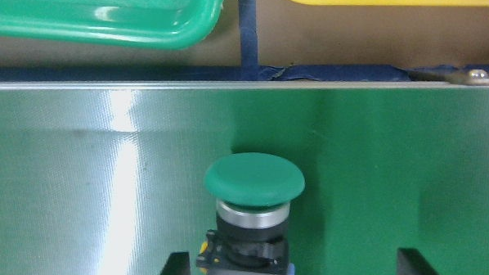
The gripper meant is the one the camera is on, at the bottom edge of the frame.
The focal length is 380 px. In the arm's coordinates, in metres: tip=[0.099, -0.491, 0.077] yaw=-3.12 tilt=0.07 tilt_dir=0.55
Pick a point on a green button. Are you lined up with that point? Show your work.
Green button: pixel (246, 178)
Where the gripper would land: (291, 262)
Offset right in the picture ≈ -0.017 m
Offset up in the picture ≈ 0.037 m
Picture right, in the arm's axes = (cos(yaw), sin(yaw)) = (cos(-3.12), sin(-3.12)) = (-1.000, -0.022)
Picture up, in the arm's axes = (-sin(yaw), cos(yaw)) = (0.022, -1.000)
Move = offset right × picture right + offset up × picture up = -0.017 × (-1.000, -0.022) + 0.037 × (0.022, -1.000) = (0.018, -0.037) m
Goal = tip + move = (0.099, -0.491) + (0.018, -0.037) = (0.117, -0.528) m
Distance to move = √(0.018² + (-0.037)²) = 0.041 m
Lined up (within 0.02 m)? 0.041 ≥ 0.02, so no
